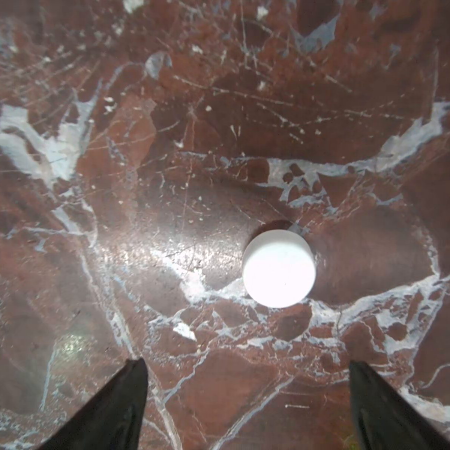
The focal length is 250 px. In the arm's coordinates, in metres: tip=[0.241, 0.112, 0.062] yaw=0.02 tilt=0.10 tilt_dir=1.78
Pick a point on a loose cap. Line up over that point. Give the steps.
Loose cap: at (279, 269)
Spot straight below the gripper: (248, 292)
Gap right in the picture ≈ 0.015 m
Gap up in the picture ≈ 0.014 m
Picture right, in the arm's axes = (cos(yaw), sin(yaw)) = (cos(0.02), sin(0.02)) = (1.000, 0.020)
Picture up, in the arm's axes = (-sin(yaw), cos(yaw)) = (-0.020, 1.000)
Move = gap right × picture right + gap up × picture up = 0.015 × (1.000, 0.020) + 0.014 × (-0.020, 1.000) = (0.015, 0.014) m
Target = tip + move = (0.241, 0.112) + (0.015, 0.014) = (0.256, 0.126) m
Distance to move = √(0.015² + 0.014²) = 0.021 m
Lined up before moving (within 0.02 m)? 0.021 ≥ 0.02, so no
